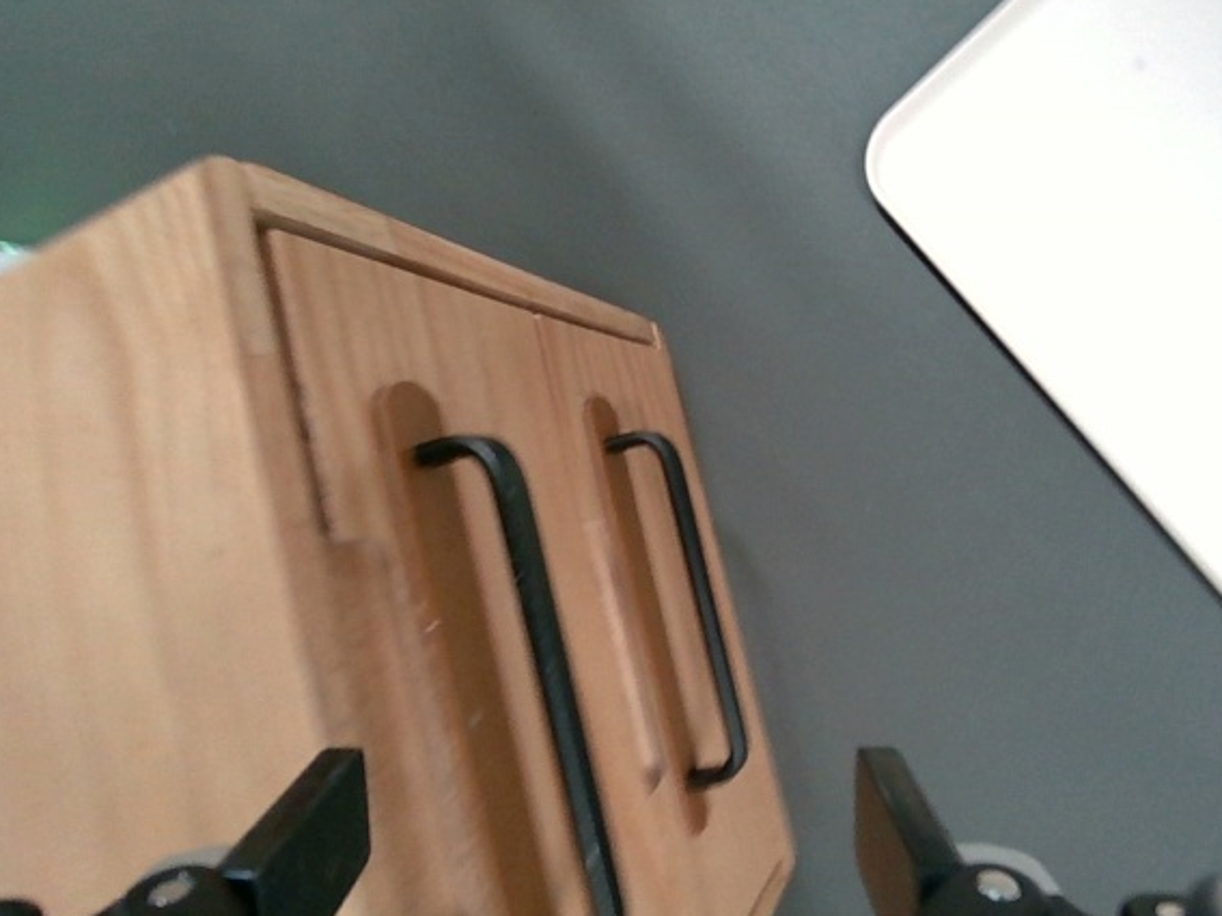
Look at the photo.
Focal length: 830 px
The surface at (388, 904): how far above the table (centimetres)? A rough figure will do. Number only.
33

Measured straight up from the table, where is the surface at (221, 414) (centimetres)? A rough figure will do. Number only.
33

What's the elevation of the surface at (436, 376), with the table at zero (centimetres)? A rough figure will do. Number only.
25

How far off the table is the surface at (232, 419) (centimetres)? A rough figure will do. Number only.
33

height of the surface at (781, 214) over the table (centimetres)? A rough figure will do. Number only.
0

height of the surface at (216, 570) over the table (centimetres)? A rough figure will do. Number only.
33

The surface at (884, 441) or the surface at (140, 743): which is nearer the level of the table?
surface at (884, 441)

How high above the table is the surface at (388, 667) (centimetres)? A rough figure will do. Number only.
31

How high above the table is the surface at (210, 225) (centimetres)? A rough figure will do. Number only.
33

